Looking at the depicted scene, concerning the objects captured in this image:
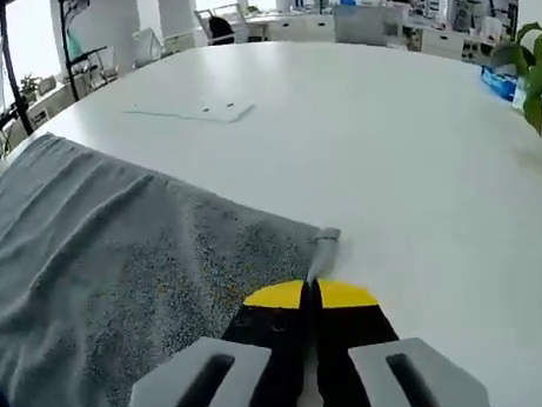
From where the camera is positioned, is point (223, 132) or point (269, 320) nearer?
point (269, 320)

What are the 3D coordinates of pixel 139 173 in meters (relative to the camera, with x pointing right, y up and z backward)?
(-0.132, 0.025, -0.223)

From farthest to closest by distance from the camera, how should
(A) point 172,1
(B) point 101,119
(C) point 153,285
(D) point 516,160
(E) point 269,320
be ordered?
(A) point 172,1 → (B) point 101,119 → (D) point 516,160 → (C) point 153,285 → (E) point 269,320

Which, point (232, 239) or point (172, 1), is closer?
point (232, 239)

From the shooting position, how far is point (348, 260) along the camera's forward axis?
0.137 m

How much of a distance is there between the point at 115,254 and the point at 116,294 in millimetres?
33

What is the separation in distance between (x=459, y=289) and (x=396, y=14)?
2.372 metres

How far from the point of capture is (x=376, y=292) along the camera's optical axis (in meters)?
0.119

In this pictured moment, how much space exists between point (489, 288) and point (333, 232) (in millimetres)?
108

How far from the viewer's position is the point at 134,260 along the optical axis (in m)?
0.147

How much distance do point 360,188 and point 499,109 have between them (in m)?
0.334

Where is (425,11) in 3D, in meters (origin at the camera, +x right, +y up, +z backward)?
(3.382, 4.291, -3.545)

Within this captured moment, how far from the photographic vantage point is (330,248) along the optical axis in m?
0.141

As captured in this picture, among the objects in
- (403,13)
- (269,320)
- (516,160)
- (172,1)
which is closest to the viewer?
(269,320)

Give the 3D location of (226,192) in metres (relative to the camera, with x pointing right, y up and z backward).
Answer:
(-0.035, 0.008, -0.192)

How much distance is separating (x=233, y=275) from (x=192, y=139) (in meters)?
0.183

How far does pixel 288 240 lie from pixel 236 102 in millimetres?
250

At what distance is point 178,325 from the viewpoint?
0.116m

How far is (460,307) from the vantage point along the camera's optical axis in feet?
0.325

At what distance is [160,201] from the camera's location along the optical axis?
188mm

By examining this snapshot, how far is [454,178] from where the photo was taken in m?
0.168

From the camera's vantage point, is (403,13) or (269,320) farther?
(403,13)

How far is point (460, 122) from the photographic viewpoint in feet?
0.759
